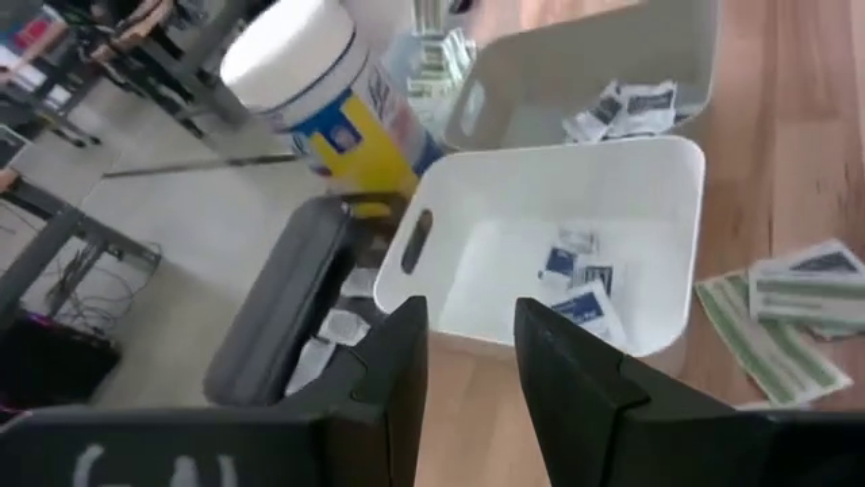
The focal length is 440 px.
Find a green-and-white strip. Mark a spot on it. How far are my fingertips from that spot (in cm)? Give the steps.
Where the fingertips would meet: pixel (475, 323), depth ≈ 11.0 cm
Green-and-white strip: pixel (798, 376), depth ≈ 22.6 cm
Ahead = object depth - fingertip depth = 22.6 - 11.0 = 11.6 cm
Right of the fingertips ≈ 17.9 cm
Down from the fingertips ≈ 4.8 cm
Distance = sqrt(ahead^2 + right^2 + down^2) = sqrt(11.6^2 + 17.9^2 + 4.8^2) = 21.9 cm
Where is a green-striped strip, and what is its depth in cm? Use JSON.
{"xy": [781, 397], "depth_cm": 22.4}
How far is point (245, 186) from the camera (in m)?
2.701
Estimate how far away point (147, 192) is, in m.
3.452
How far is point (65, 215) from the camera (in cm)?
231.9
